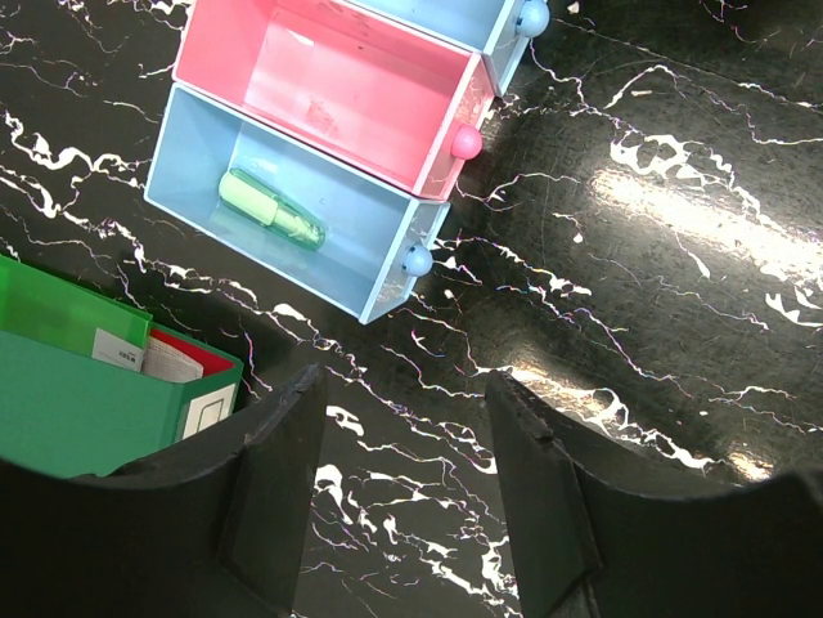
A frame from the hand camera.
**Question:** What about the pink bin at column 376, row 93, within 20 cm of the jaw tips?
**Answer:** No.

**Question:** Estimate the distance between the fingertips and the end light blue bin at column 367, row 263. Report lengths in centimetres.
**Answer:** 20.9

**Question:** Please find the distance between the green box at column 79, row 415 and the gripper's fingertips. Report lengths in centimetres.
**Answer:** 27.9

